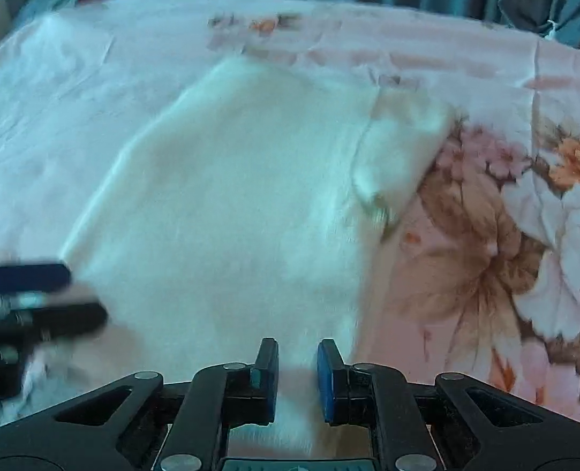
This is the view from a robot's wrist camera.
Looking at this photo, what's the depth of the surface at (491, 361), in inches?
7 in or so.

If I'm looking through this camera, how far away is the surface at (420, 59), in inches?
I'd estimate 14 in.

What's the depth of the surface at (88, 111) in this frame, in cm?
35 cm from the camera.

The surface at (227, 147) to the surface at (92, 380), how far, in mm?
Looks like 157 mm.

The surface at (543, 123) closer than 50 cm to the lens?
Yes

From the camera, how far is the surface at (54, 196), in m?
About 0.27 m from the camera.

